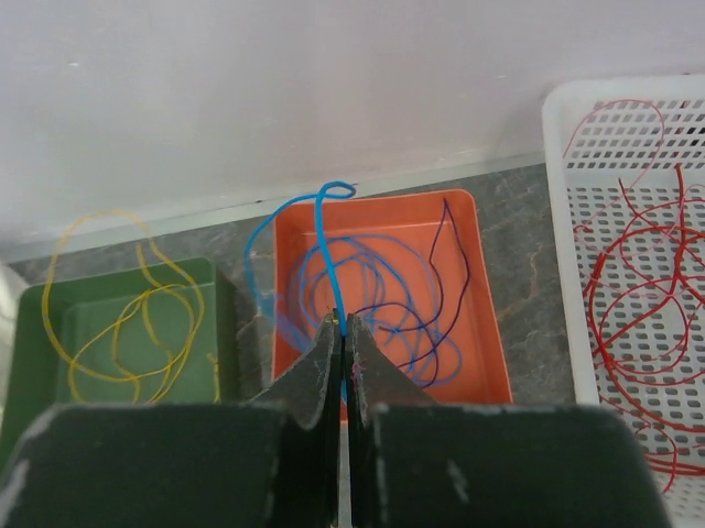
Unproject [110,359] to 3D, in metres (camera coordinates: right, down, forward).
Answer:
(-0.232, 0.091, 0.414)

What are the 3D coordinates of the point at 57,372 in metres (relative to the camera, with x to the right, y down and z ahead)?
(-0.277, 0.102, 0.403)

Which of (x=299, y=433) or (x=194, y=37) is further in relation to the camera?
(x=194, y=37)

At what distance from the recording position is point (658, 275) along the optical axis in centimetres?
40.1

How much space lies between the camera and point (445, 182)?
466mm

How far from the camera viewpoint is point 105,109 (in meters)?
0.34

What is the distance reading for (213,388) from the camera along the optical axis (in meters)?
0.40

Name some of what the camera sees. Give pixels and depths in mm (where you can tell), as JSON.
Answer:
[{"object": "orange tray", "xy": [485, 330], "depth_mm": 375}, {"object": "blue cable", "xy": [320, 237]}]

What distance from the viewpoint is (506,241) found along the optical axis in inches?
17.09

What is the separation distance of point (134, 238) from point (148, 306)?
87 mm

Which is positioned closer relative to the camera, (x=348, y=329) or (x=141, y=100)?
(x=348, y=329)

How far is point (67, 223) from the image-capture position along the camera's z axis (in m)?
0.47

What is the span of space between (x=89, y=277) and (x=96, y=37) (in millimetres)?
212

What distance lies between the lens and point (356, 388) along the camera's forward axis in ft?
0.28

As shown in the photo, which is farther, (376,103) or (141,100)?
(376,103)

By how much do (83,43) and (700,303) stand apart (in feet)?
1.77

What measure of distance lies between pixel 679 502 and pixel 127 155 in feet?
1.80

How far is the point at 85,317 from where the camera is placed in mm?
430
